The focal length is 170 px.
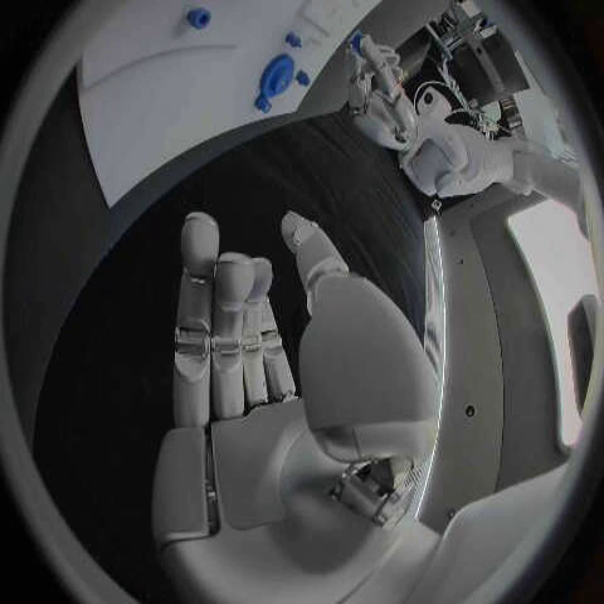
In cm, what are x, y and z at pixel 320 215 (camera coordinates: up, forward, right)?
(37.3, 86.9, 12.1)

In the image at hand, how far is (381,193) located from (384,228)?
377mm

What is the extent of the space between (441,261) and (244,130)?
248.8cm

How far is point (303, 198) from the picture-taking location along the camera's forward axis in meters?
0.815

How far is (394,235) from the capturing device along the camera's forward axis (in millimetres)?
1403

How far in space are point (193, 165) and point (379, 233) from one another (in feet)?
4.426

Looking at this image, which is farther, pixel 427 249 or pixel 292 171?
pixel 427 249

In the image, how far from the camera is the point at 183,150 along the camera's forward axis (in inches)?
5.83

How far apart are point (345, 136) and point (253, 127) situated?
148.3cm

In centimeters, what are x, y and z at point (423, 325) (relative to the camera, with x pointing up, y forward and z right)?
(-21.5, 158.4, 140.8)

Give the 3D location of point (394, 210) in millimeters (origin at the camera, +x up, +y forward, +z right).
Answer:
(771, 1526, 1024)

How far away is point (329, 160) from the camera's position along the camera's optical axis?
1.011 metres

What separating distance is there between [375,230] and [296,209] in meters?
0.757

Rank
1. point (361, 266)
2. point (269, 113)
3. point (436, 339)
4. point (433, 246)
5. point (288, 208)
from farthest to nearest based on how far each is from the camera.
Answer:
1. point (433, 246)
2. point (436, 339)
3. point (361, 266)
4. point (288, 208)
5. point (269, 113)

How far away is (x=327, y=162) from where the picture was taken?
99.3 centimetres

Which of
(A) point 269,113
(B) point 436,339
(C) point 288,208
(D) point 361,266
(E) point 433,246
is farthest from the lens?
(E) point 433,246

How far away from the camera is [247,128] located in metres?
0.230

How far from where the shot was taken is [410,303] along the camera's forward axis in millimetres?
1423

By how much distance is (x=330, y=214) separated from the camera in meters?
0.919

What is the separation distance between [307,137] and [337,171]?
28.3cm

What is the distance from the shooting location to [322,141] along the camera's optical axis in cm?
101.9

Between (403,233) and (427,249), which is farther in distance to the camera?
(427,249)

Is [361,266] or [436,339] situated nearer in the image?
[361,266]
